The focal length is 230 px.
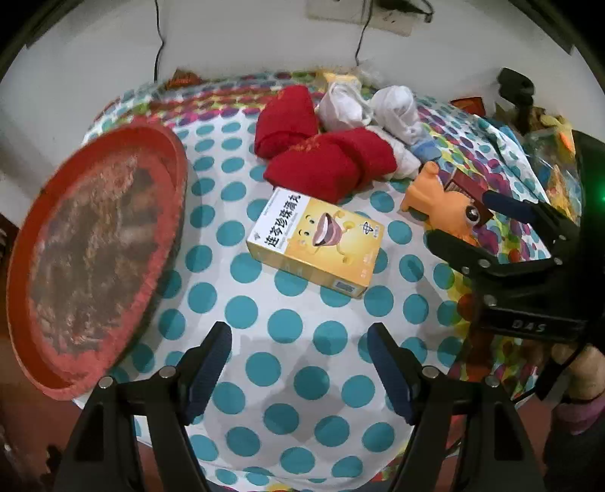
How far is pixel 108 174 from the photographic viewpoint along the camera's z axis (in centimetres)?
21.1

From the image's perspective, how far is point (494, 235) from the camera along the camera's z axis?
0.620 feet

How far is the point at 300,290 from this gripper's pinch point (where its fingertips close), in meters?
0.038

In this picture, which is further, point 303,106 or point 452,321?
point 303,106

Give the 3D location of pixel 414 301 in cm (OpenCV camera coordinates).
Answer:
(9.1, 3.2, 16.4)

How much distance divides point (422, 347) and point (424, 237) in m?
0.096

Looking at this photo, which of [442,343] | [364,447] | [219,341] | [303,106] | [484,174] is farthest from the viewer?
[484,174]

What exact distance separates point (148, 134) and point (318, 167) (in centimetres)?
21.0

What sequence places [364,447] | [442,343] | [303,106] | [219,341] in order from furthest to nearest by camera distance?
[303,106]
[442,343]
[364,447]
[219,341]

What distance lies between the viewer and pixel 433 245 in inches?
5.33

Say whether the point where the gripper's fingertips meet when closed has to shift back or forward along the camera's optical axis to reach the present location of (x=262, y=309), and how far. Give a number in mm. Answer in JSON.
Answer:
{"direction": "forward", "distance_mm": 29}

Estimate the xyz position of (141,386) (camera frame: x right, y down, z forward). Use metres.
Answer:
(-0.058, 0.046, 0.062)

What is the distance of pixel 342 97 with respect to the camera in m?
0.177

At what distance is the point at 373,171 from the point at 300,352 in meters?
0.148

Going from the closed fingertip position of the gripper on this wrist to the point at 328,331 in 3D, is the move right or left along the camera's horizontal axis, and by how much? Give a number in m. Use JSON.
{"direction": "right", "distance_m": 0.021}

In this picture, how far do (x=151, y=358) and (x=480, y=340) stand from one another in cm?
27.2

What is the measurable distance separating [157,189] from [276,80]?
0.855 ft

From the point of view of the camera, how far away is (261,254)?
157mm

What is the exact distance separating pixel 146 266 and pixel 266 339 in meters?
0.119

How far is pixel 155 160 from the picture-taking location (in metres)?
0.215

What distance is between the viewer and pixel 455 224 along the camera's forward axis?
0.152 metres

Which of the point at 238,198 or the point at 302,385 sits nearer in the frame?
the point at 302,385

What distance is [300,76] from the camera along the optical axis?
11.75 inches

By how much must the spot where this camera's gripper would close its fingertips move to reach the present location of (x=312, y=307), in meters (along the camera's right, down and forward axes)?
(0.010, -0.002, 0.031)

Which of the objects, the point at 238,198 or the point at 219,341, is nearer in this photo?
the point at 219,341

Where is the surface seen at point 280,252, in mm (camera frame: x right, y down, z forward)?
(-11, -5, 144)

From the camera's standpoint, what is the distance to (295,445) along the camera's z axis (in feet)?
0.401
